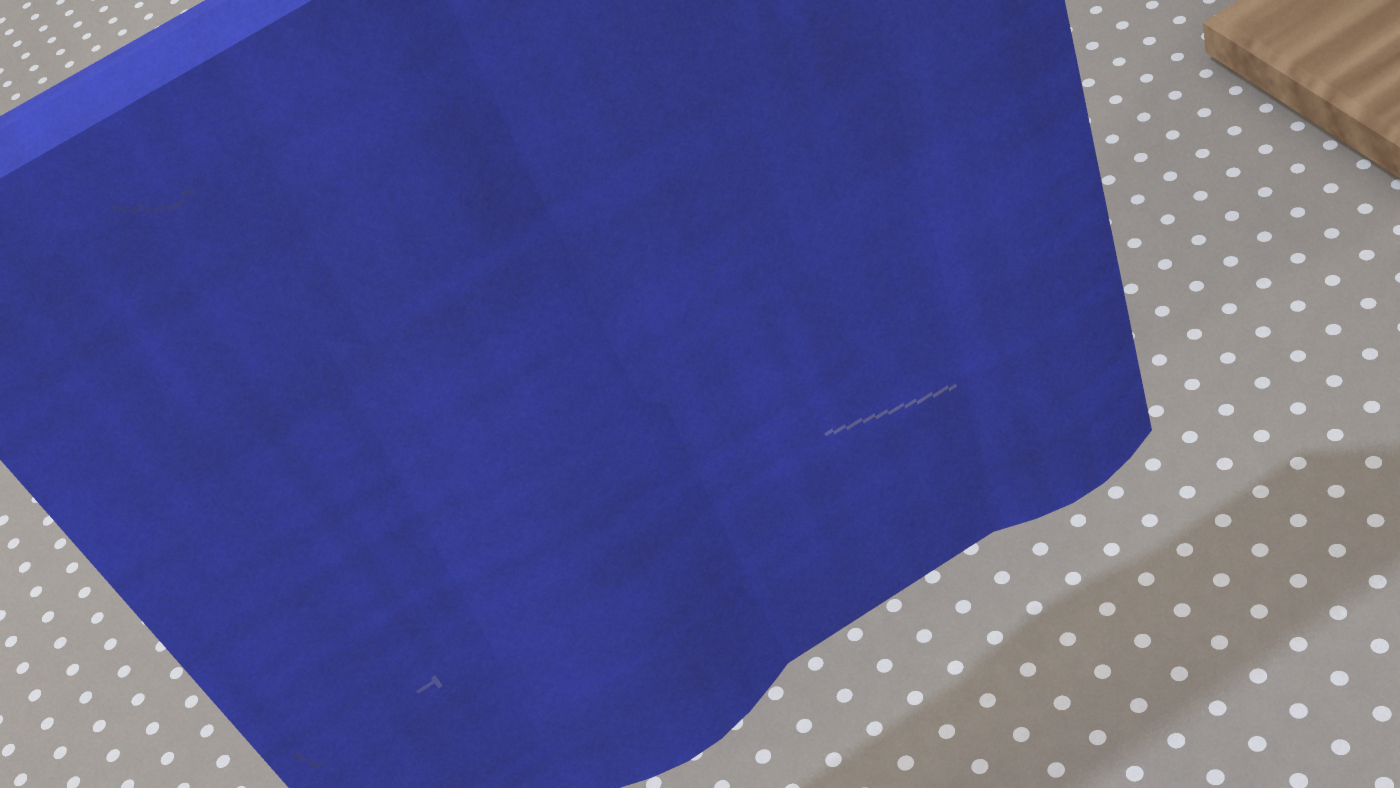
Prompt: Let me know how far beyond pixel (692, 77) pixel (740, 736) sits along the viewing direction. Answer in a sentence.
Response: The offset in depth of pixel (740, 736) relative to pixel (692, 77) is 10.0 cm.

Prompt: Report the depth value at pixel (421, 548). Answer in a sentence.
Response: Looking through the camera, pixel (421, 548) is about 22.9 cm away.

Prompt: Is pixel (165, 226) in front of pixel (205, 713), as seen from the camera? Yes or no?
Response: yes

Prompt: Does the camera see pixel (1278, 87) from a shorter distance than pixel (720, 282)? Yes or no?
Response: no

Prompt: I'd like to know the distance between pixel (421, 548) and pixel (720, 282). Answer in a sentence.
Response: The distance from pixel (421, 548) to pixel (720, 282) is 5.0 cm.

